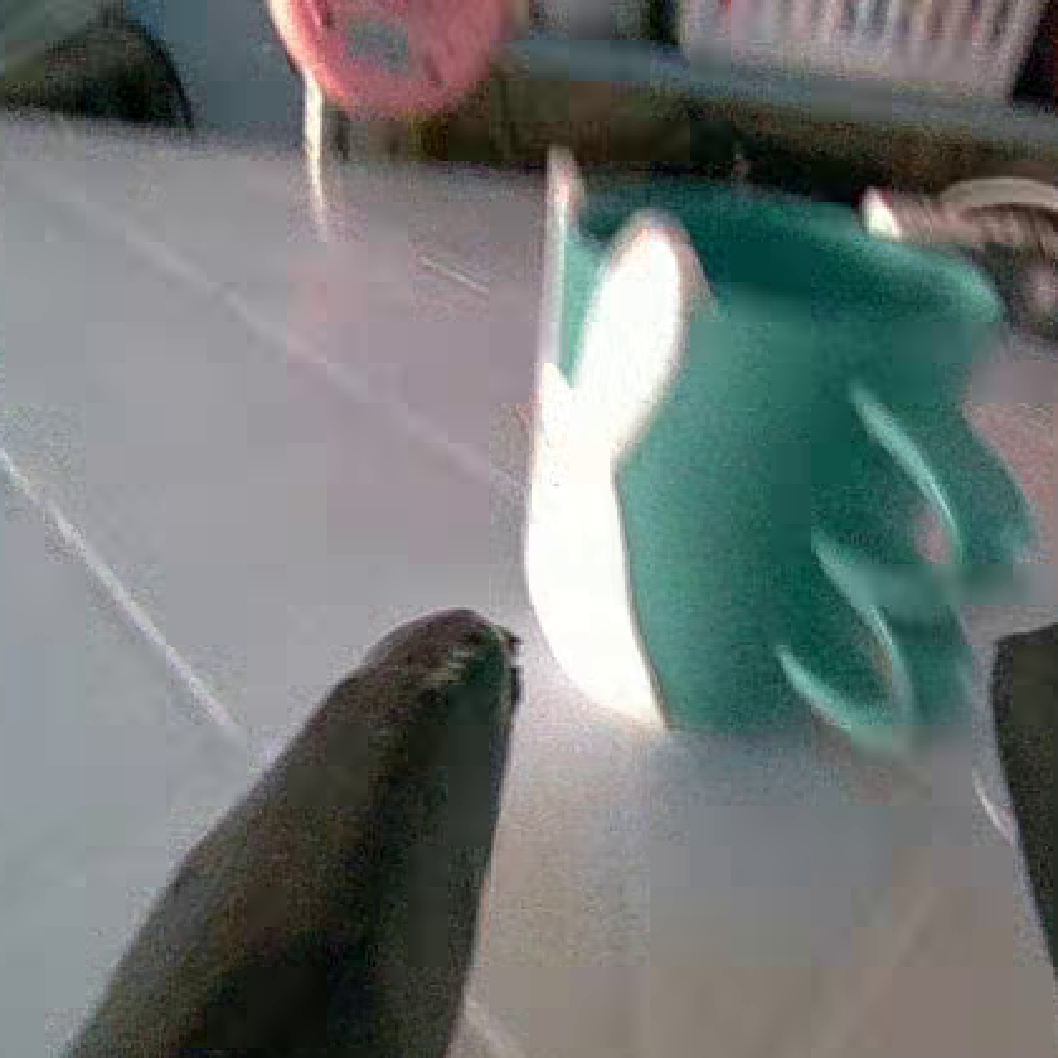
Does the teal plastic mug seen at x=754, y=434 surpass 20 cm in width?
no
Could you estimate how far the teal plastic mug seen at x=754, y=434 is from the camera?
0.171 m
